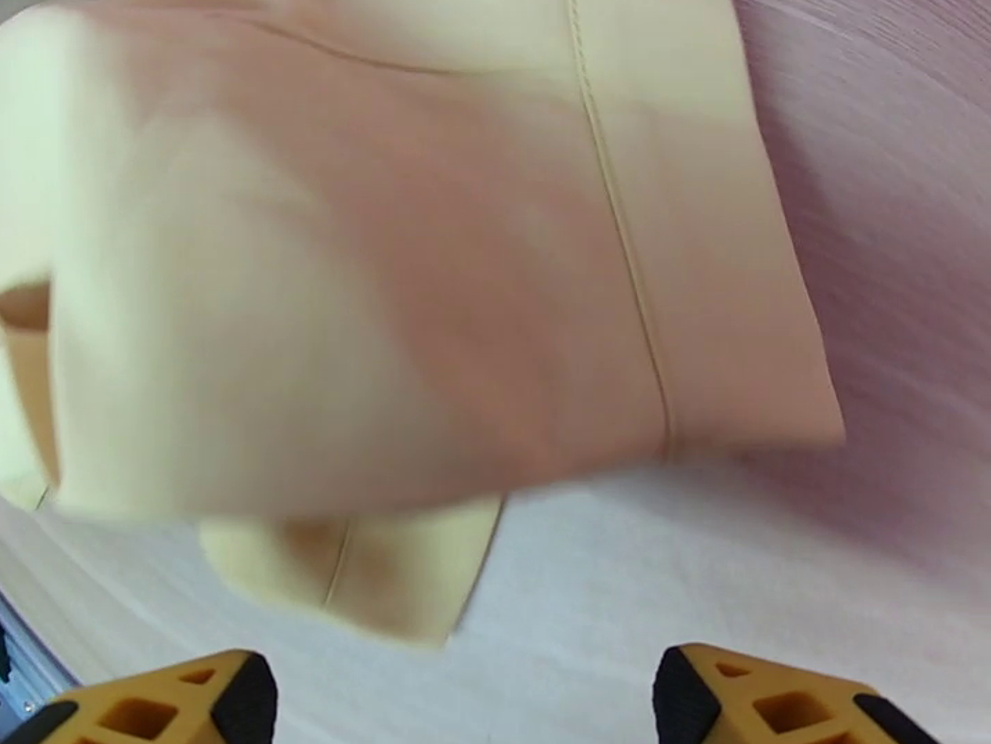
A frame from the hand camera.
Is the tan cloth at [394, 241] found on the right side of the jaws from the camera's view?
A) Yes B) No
B
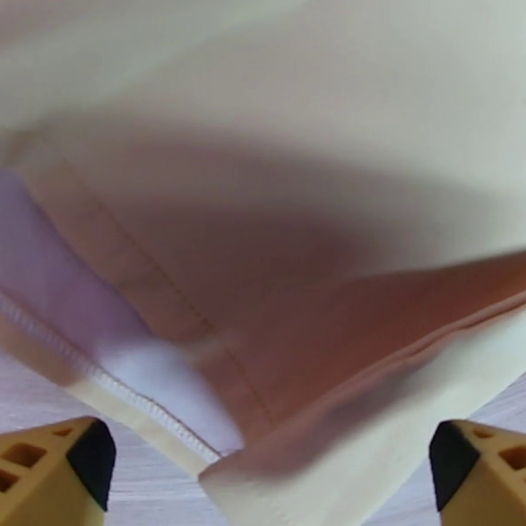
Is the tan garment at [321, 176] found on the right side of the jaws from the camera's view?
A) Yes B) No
A
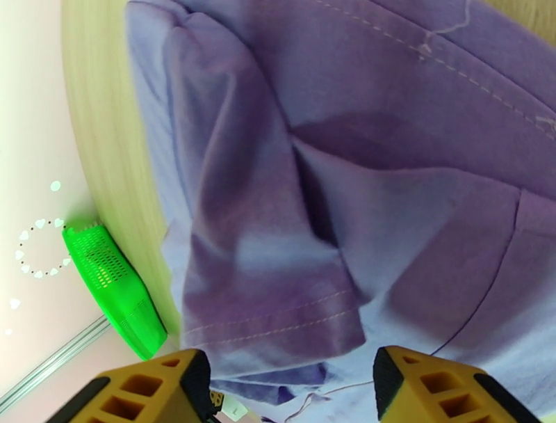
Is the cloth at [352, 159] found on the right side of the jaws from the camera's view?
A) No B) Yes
B
